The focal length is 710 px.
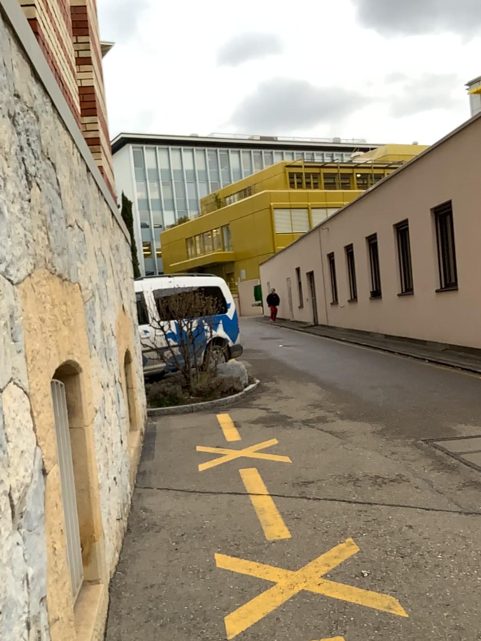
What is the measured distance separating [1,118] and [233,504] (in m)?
3.47

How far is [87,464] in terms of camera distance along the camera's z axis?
10.9 feet

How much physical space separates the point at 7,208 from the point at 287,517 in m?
3.07

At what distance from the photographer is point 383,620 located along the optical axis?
3.00 metres

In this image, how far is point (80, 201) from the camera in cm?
390

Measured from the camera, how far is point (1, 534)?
1664 millimetres

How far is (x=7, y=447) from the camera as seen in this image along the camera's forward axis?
71.2 inches

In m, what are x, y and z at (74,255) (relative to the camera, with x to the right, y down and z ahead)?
(-0.82, -0.32, 3.54)

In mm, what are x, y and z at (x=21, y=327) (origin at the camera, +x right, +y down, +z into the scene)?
(-606, 21, 1986)

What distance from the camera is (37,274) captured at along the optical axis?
238 cm

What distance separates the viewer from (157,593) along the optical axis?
3.43 meters

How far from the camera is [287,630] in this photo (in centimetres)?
297

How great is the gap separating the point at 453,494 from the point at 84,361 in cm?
268

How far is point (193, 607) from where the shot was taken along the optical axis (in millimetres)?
3268

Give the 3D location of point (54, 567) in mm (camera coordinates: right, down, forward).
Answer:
(-591, 785, 2262)
